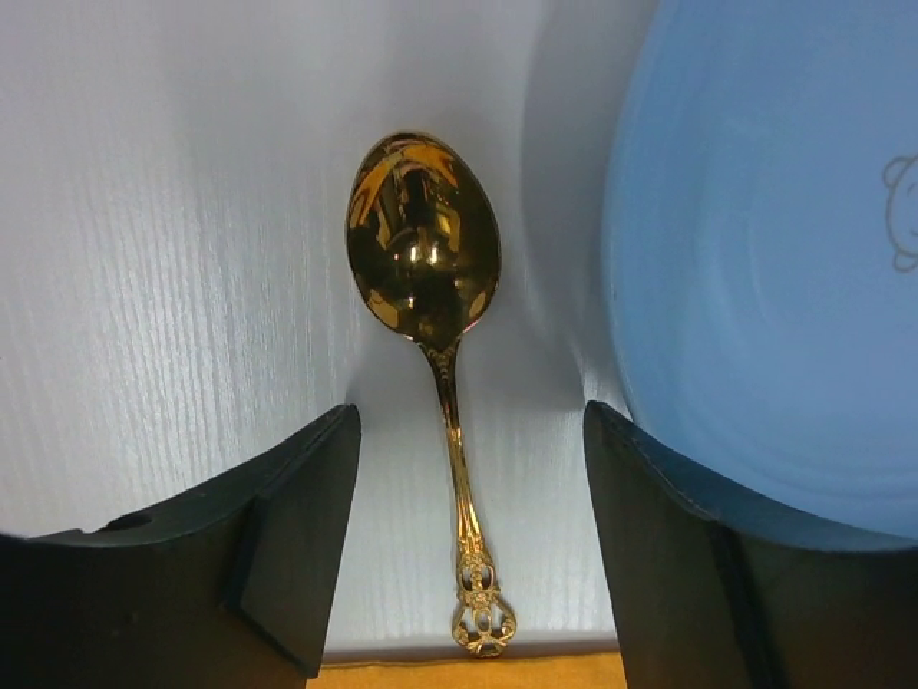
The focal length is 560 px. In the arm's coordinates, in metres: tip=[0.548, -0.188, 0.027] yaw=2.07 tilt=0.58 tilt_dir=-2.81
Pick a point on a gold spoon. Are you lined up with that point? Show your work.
Gold spoon: pixel (422, 226)
Where the gripper would land: (469, 415)
Offset right in the image ~ -0.011 m
Offset up in the image ~ 0.053 m
Image right, in the arm's axes = (cos(yaw), sin(yaw)) = (cos(2.07), sin(2.07)) = (-0.479, 0.878)
Image up, in the arm's axes = (-sin(yaw), cos(yaw)) = (-0.878, -0.479)
Move = offset right * image right + offset up * image up = -0.011 * (-0.479, 0.878) + 0.053 * (-0.878, -0.479) = (-0.041, -0.035) m
Target = tip + move = (0.548, -0.188) + (-0.041, -0.035) = (0.507, -0.223) m
Length of the move = sqrt((-0.041)**2 + (-0.035)**2) = 0.054 m
Lined up (within 0.02 m)? 0.054 >= 0.02, so no
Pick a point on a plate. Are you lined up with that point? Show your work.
Plate: pixel (760, 233)
Where the gripper would land: (469, 415)
Offset right in the image ~ 0.071 m
Offset up in the image ~ 0.048 m
Image right, in the arm's axes = (cos(yaw), sin(yaw)) = (cos(2.07), sin(2.07)) = (-0.479, 0.878)
Image up, in the arm's axes = (-sin(yaw), cos(yaw)) = (-0.878, -0.479)
Move = offset right * image right + offset up * image up = 0.071 * (-0.479, 0.878) + 0.048 * (-0.878, -0.479) = (-0.076, 0.039) m
Target = tip + move = (0.548, -0.188) + (-0.076, 0.039) = (0.472, -0.149) m
Length of the move = sqrt((-0.076)**2 + 0.039**2) = 0.085 m
Lined up (within 0.02 m)? 0.085 >= 0.02, so no
